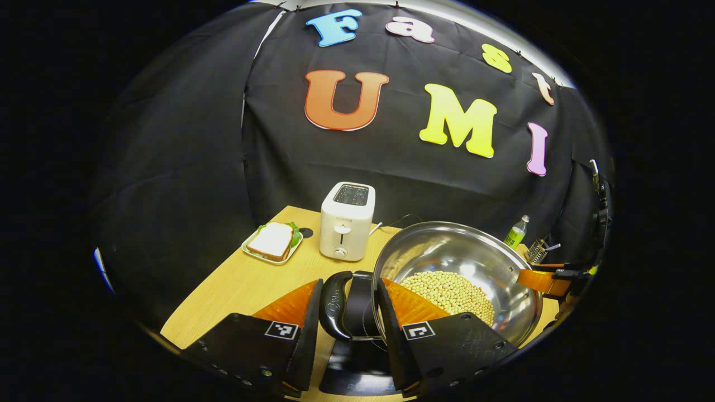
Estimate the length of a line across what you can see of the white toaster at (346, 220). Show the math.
Real size ≈ 10.9 cm
Edge pixels: (321, 216), (370, 225)
Apparent size = √((370 − 321)² + (225 − 216)²) = 50 px
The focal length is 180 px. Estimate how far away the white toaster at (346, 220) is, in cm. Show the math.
Distance = focal length × real size ÷ apparent size = 180 × 10.9 ÷ 50 = 39.2 cm
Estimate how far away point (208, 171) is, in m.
0.48
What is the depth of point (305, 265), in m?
0.39
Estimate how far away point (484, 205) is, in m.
0.62
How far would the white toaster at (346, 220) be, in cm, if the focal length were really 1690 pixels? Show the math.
Distance = focal length × real size ÷ apparent size = 1690 × 10.9 ÷ 50 = 368.4 cm
